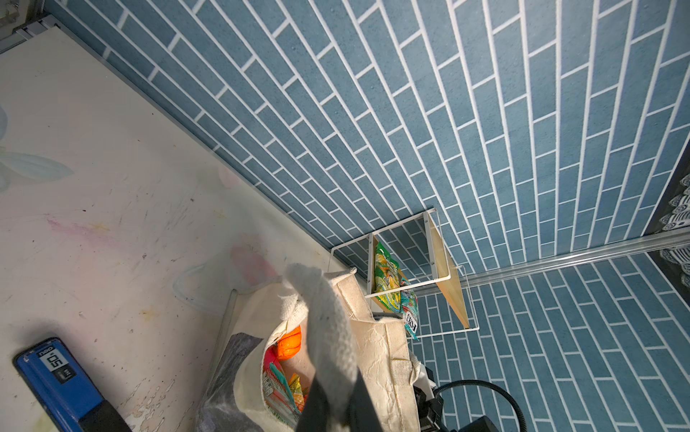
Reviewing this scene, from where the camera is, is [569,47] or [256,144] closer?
[569,47]

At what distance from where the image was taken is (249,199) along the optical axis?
599 millimetres

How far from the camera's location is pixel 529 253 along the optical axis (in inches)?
32.40

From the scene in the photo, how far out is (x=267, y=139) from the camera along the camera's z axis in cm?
54.4

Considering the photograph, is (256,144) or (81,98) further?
(256,144)

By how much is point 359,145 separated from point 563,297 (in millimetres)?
820

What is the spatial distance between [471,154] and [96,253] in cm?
69.5

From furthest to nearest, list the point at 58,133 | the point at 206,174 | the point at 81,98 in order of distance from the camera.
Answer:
the point at 206,174, the point at 81,98, the point at 58,133

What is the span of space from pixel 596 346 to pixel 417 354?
517 mm

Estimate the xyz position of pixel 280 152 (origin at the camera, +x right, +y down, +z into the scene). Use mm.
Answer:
(-130, -183, 568)

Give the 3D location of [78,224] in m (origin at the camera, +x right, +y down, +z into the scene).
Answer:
(-0.355, -0.017, 0.333)

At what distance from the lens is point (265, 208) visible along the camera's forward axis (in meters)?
0.64

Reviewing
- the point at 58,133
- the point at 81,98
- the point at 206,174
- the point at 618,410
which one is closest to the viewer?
the point at 58,133

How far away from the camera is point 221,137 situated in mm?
548

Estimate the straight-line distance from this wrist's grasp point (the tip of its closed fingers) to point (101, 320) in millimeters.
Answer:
394

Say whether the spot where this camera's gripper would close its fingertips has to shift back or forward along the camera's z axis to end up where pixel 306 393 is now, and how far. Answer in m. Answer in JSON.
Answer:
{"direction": "forward", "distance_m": 0.288}

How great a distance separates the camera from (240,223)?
558mm

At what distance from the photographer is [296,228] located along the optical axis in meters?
0.72

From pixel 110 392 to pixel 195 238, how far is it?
23.7cm

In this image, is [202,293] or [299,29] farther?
[202,293]

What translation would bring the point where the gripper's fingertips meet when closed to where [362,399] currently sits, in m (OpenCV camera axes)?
(0.009, -0.005, -0.021)

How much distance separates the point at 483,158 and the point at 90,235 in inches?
28.50

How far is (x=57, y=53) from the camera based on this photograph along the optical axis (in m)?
0.37

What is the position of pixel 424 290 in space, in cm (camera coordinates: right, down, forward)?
(38.2, 21.7, 103.5)

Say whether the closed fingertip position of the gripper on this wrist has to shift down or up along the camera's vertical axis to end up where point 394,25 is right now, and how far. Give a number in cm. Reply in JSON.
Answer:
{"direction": "up", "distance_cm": 35.4}

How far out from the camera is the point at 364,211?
705 mm

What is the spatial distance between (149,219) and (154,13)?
0.995ft
